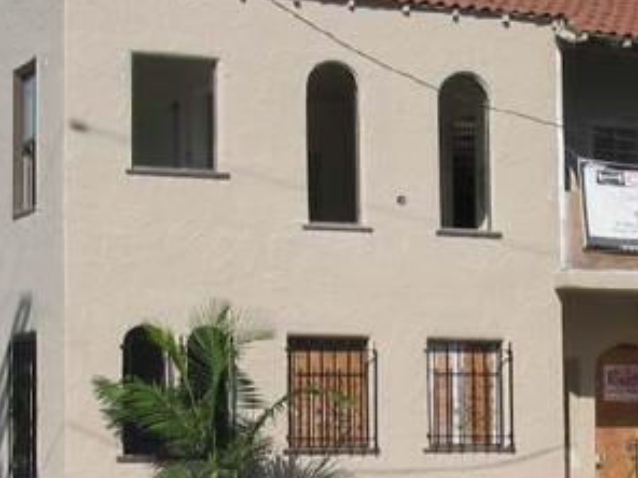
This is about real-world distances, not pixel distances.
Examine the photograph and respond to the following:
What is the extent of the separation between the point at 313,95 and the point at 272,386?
5.02 meters

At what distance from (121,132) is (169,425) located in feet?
10.8

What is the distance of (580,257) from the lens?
22715mm

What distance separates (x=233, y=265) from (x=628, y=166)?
5387 mm

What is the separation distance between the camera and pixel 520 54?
2275 cm

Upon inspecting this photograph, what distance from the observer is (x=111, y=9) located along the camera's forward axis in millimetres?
20583

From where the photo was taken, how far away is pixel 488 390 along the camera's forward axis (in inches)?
870

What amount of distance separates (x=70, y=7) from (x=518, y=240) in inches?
237

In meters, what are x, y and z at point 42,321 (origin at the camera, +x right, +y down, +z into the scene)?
(-3.02, 0.91, 20.72)

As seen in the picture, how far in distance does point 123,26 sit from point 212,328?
344cm

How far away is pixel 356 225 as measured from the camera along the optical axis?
70.7 feet

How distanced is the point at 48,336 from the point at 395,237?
4165 millimetres

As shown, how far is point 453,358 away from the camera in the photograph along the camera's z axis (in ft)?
72.2

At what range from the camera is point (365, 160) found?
21772 mm

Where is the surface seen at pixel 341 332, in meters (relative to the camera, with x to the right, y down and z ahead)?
(0.26, 1.07, 21.31)

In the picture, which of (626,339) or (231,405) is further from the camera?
(626,339)

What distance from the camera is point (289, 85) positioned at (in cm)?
2142

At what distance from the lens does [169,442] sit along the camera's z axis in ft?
65.8

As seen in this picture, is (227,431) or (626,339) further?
(626,339)

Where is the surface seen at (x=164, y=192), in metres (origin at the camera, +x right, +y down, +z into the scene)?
(-1.68, -0.50, 20.67)
